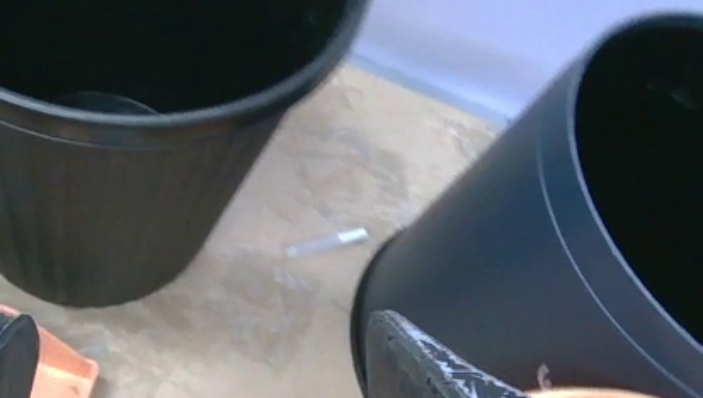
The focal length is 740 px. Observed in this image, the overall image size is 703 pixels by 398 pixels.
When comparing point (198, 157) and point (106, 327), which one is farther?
point (106, 327)

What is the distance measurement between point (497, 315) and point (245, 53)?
0.22 meters

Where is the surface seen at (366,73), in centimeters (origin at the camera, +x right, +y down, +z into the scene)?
(1.2, -11.4, 68.5)

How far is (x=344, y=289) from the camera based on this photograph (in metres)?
0.57

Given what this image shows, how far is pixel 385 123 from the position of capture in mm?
664

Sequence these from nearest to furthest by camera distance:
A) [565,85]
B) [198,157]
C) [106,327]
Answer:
1. [198,157]
2. [565,85]
3. [106,327]

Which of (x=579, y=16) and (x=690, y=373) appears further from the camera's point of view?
(x=579, y=16)

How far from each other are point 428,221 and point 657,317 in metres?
0.18

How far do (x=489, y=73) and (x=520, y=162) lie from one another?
1.098 feet

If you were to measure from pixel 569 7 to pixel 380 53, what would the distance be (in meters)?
0.16

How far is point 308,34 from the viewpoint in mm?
375

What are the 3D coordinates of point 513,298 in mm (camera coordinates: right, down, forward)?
(79, 50, 381)

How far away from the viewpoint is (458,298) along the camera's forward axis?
1.401 feet

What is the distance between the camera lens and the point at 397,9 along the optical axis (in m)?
0.65

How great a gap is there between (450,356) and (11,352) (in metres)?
0.07

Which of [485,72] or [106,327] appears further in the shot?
[485,72]

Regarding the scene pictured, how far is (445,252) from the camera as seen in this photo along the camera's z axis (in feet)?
1.45

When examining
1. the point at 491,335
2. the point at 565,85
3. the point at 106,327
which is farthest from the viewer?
the point at 106,327

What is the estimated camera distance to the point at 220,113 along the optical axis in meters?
0.27

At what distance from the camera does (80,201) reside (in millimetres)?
323

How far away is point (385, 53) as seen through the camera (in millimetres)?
691

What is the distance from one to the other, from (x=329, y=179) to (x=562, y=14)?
0.23 meters

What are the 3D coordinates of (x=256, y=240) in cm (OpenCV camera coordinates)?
(-7.5, 3.2, 56.2)
